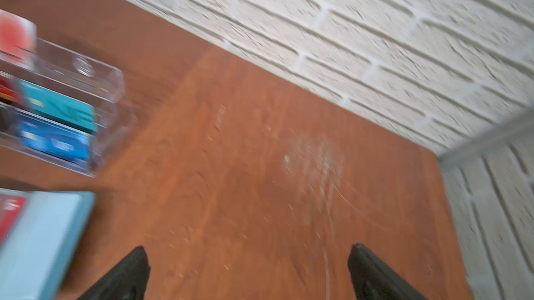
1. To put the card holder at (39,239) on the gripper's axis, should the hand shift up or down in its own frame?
down
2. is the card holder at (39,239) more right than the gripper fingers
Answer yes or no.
no
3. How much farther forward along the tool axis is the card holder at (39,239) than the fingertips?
3.4 inches
